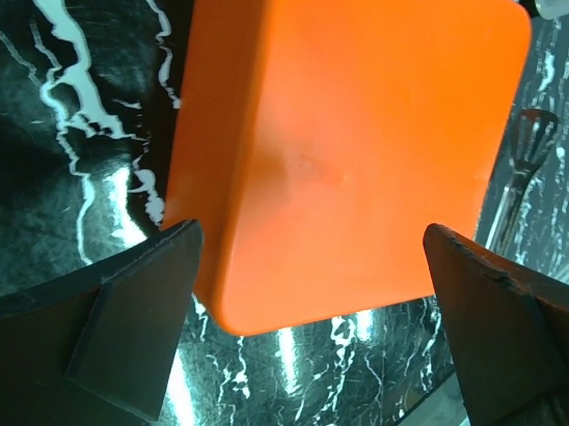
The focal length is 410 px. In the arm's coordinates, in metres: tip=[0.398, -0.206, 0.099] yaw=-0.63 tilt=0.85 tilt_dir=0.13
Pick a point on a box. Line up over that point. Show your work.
Box: at (348, 115)
Where the gripper would land: (280, 215)
Gap right in the picture ≈ 0.035 m
Gap up in the picture ≈ 0.038 m
Picture right, in the arm's axes = (cos(yaw), sin(yaw)) = (cos(-0.63), sin(-0.63)) = (0.808, -0.589)
Picture up, in the arm's axes = (-sin(yaw), cos(yaw)) = (0.589, 0.808)
Move = gap right * picture right + gap up * picture up = 0.035 * (0.808, -0.589) + 0.038 * (0.589, 0.808) = (0.051, 0.010) m
Target = tip + move = (0.398, -0.206) + (0.051, 0.010) = (0.449, -0.196) m
Distance to move = sqrt(0.051^2 + 0.010^2) = 0.052 m
Lined up before moving (within 0.02 m)? 0.052 >= 0.02, so no
